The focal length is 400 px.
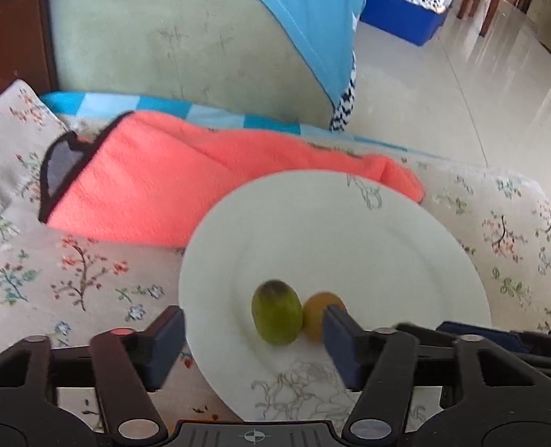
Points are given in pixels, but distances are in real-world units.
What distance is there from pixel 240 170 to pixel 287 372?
15.0cm

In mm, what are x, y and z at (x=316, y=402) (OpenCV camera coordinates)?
(22, 95, 195)

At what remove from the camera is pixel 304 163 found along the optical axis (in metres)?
0.309

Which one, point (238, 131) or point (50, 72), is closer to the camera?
point (238, 131)

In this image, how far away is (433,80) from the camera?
4.389ft

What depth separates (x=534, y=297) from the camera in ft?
0.932

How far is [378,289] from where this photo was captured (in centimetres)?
25.7

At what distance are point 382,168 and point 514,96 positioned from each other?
5.223 ft

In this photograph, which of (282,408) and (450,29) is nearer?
(282,408)

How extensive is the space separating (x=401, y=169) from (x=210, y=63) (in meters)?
0.208

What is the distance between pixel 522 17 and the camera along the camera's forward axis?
10.121 ft

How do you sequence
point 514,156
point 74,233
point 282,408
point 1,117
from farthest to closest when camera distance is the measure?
point 514,156 > point 1,117 > point 74,233 > point 282,408

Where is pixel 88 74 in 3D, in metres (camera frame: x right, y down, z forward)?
(-0.208, -0.167, 0.385)

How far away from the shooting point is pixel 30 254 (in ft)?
0.763

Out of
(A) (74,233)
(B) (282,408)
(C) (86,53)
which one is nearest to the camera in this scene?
(B) (282,408)

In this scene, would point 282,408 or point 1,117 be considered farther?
point 1,117

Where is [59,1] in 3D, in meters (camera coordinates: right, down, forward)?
(-0.226, -0.235, 0.325)

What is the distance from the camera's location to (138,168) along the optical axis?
0.862ft

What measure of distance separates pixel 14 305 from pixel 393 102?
1.170 m

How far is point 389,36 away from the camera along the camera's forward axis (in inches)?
62.03

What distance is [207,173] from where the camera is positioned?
27.7 cm

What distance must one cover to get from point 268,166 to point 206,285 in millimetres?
114

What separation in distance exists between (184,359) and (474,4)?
2797 mm
